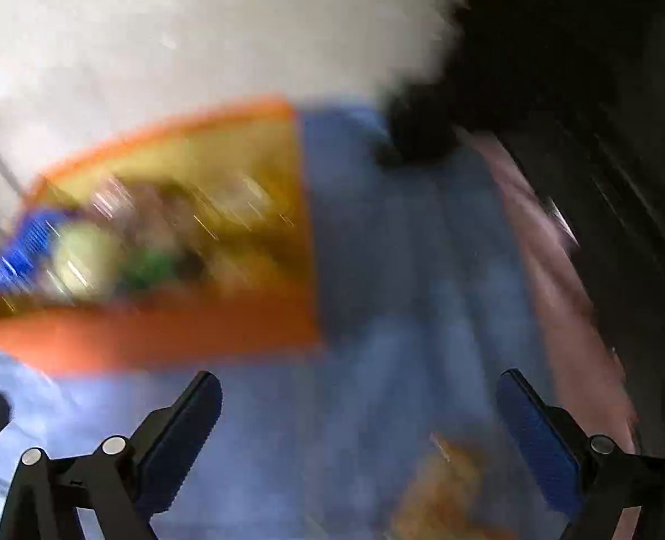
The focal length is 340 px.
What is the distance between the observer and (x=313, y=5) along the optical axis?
31.7 cm

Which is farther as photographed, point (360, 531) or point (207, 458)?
point (207, 458)

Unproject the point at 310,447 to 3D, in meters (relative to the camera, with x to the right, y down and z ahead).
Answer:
(-0.018, 0.131, 0.229)

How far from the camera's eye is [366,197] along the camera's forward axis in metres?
0.366

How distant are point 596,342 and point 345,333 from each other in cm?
24.4

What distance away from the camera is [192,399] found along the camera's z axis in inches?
3.42

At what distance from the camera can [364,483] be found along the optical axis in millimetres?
210

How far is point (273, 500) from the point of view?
206 millimetres

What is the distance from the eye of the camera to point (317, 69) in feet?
1.294

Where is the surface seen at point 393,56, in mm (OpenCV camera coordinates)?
(75, -282, 382)

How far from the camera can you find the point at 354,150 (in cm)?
41.0

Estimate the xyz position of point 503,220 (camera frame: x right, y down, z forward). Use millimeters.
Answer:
(184, -55, 334)

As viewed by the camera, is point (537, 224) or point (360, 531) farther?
point (537, 224)

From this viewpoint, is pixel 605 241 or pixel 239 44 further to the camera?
pixel 239 44

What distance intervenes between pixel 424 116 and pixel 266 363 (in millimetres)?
323

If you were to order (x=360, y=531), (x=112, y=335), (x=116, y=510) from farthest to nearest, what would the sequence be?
1. (x=112, y=335)
2. (x=360, y=531)
3. (x=116, y=510)

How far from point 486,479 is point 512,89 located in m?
0.401

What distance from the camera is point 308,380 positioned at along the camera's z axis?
0.850 feet

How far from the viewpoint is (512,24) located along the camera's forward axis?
263 mm

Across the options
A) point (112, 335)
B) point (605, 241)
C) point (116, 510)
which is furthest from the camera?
point (112, 335)

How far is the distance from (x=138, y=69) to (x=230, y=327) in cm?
37.2

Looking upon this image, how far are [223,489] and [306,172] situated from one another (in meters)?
0.338

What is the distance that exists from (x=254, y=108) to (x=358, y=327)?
0.250 meters
